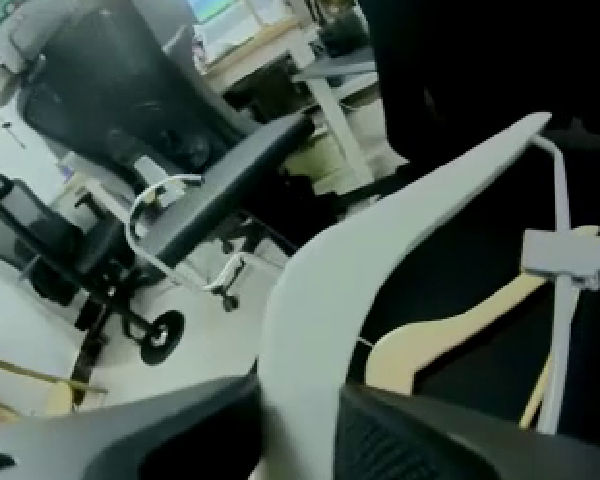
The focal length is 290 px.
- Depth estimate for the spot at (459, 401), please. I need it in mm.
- ~222 mm.
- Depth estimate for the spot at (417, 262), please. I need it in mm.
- ~326 mm.
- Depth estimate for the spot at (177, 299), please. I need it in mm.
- ~1460 mm.
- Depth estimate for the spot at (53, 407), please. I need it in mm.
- ~903 mm.
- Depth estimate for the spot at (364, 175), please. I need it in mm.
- ~1095 mm.
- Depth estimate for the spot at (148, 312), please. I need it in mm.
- ~1514 mm.
